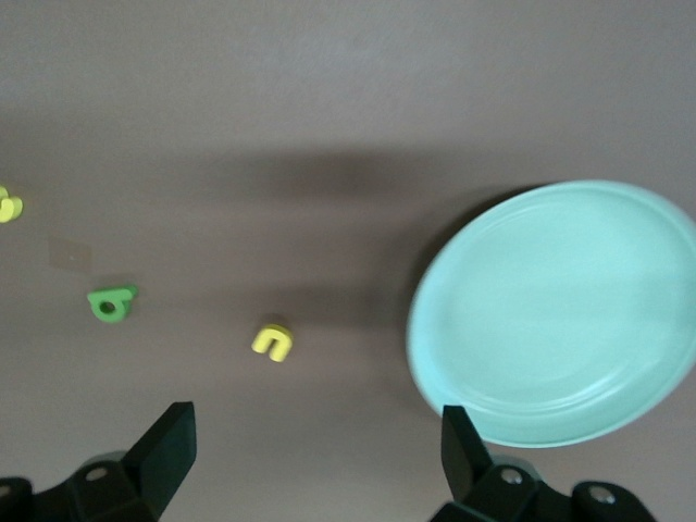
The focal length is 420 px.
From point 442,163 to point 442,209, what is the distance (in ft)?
0.10

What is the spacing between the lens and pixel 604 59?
246 millimetres

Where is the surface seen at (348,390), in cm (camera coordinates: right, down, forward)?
(-0.2, 10.0, 32.7)

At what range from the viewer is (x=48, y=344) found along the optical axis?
1.036 feet

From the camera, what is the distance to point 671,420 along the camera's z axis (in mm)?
332

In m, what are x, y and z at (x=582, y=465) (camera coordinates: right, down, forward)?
(0.194, 0.170, 0.348)

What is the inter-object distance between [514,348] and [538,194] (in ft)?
0.39

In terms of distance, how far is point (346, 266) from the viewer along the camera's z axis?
0.959ft

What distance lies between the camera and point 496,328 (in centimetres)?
30.3

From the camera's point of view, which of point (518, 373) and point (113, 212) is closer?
point (113, 212)

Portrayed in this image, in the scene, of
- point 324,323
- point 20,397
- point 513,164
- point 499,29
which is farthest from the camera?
point 20,397

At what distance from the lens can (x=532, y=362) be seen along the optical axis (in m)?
0.31

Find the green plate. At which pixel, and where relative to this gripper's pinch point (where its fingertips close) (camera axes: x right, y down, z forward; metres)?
(555, 315), offset (0.157, -0.022, 0.136)

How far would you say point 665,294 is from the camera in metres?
0.28

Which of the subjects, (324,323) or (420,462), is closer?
(324,323)

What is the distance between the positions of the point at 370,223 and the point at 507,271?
0.327 ft

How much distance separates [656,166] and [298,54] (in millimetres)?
235

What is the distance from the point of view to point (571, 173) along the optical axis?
0.882 feet
